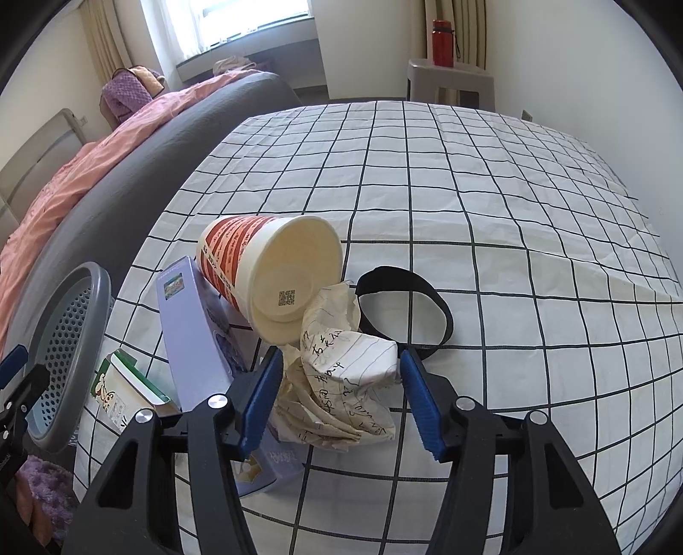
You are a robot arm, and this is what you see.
From this vantage point, how far off is pixel [440, 246]?

0.179m

When you look at this photo, can you tell me which of the two, pixel [192, 205] or pixel [556, 244], is positioned farther away from the camera that took it?

pixel [192, 205]

Tell me the distance from the viewpoint to pixel [351, 267].

0.184m

Work out how far pixel [342, 85] is from the camera's viewpoint.

1.444m

